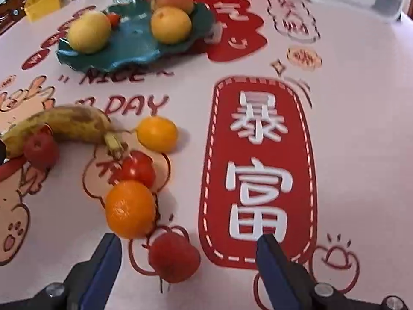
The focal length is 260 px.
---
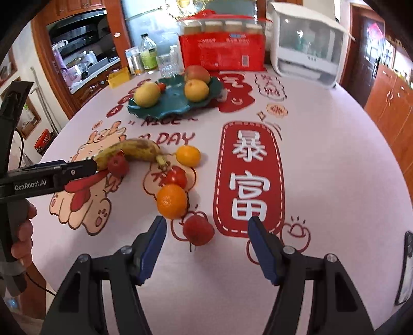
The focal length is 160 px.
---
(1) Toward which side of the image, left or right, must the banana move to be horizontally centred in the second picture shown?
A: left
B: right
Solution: B
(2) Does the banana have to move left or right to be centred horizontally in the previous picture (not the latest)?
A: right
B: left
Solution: A
